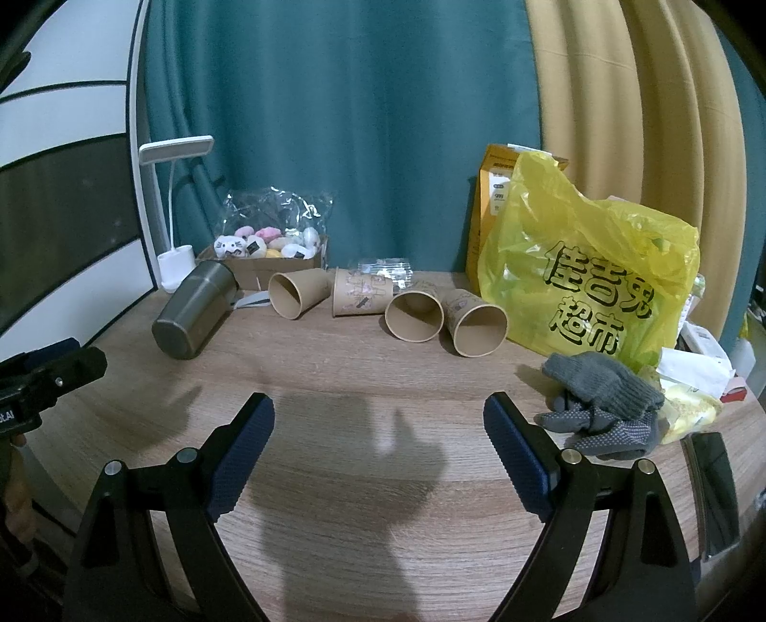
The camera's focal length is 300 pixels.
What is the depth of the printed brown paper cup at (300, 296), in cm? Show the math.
Physical size ≈ 6.1 cm
Edges: (297, 271), (302, 312)
Size in pixels = √((302 - 297)² + (312 - 271)²) = 41 px
Depth = focal length × physical size / size in pixels = 300 × 6.1 / 41 = 44.6 cm
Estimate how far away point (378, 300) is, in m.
0.418
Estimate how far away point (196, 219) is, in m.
0.540
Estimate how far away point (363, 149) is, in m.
0.500
